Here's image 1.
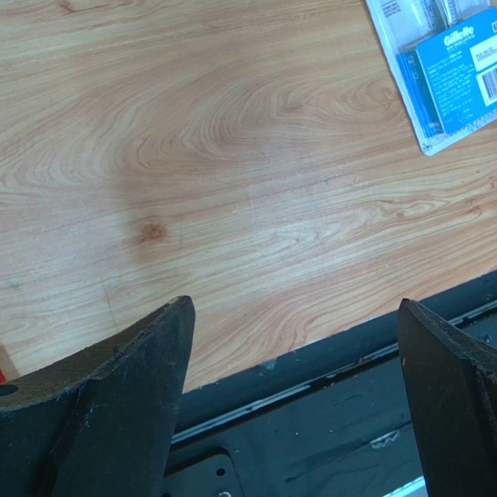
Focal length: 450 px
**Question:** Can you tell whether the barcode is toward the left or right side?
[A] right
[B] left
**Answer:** A

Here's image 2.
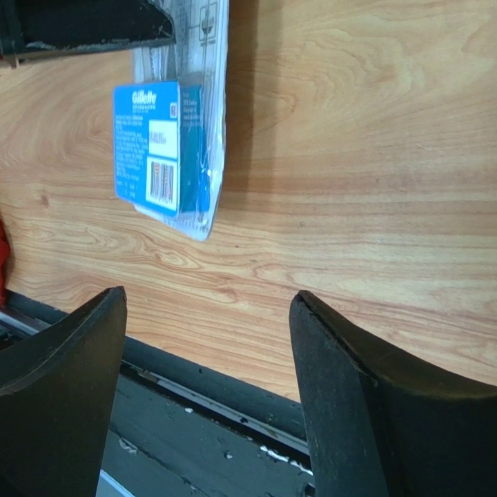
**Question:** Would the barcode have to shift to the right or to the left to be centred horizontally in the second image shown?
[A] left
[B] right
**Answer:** B

